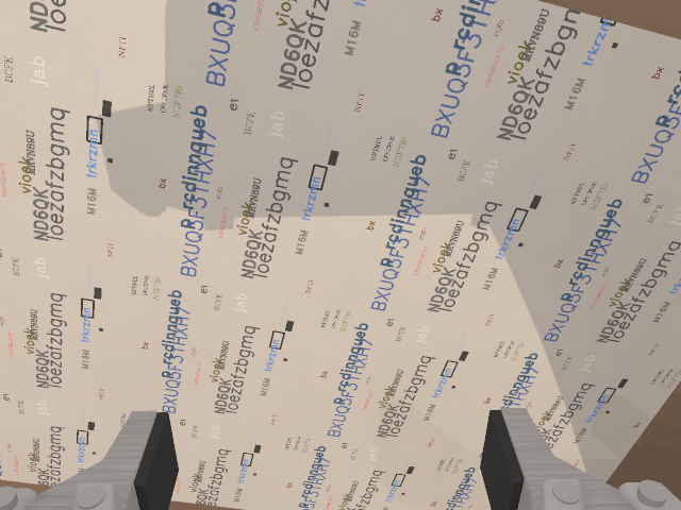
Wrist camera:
> Say whether the point at (428,64) is located less than 20 centimeters from the camera that shot this. Write 1 for yes and 0 for no.
1
> Tell me the distance between the point at (587,371) and the point at (428,64). Tell me briefly.
About 12.5 centimeters apart.
> Please determine how far apart the point at (361,315) and the point at (105,169) are. Tell me briefly.
It comes to 8.9 centimeters.
